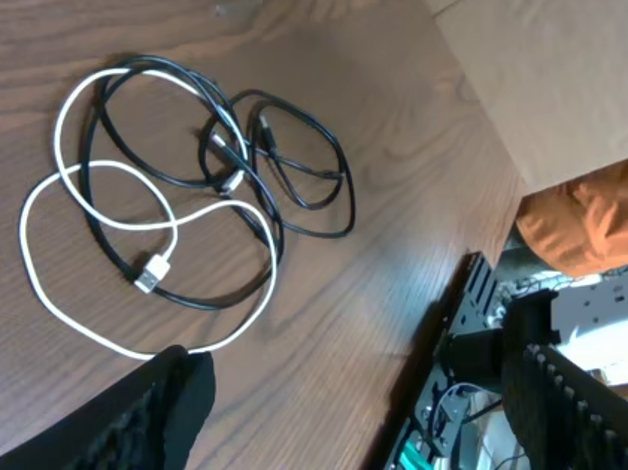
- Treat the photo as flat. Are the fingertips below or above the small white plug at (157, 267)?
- below
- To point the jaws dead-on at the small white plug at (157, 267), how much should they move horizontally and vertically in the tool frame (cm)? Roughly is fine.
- 14cm left, 12cm down
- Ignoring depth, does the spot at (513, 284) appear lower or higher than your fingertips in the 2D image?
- higher
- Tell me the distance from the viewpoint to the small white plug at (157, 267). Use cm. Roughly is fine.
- 34cm
